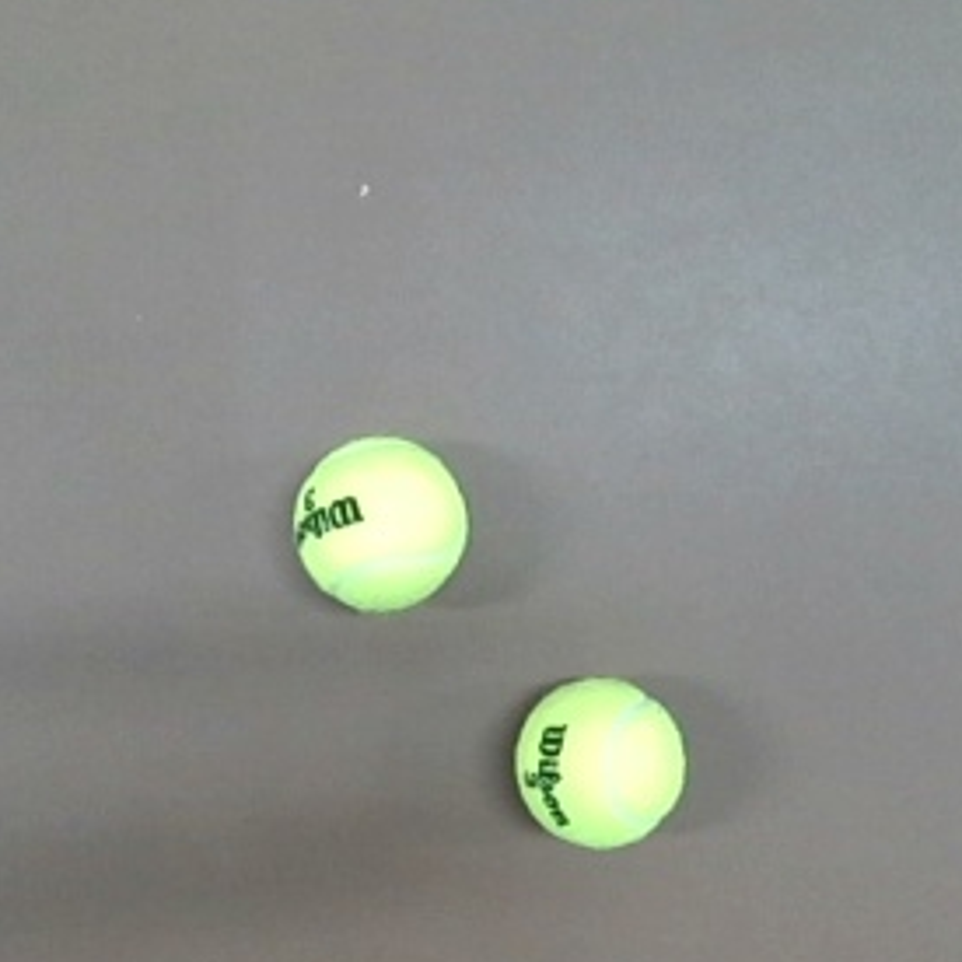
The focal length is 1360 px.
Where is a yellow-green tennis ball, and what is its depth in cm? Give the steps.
Position in the image: (379, 501)
Edges: (381, 439), (381, 610)
Apparent size = 610 - 439 = 171 px
Actual size ≈ 6.5 cm
Depth = focal length · actual size / apparent size = 1360 · 6.5 / 171 = 51.7 cm
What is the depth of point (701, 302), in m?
0.552
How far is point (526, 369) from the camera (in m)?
0.559
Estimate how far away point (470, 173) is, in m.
0.546
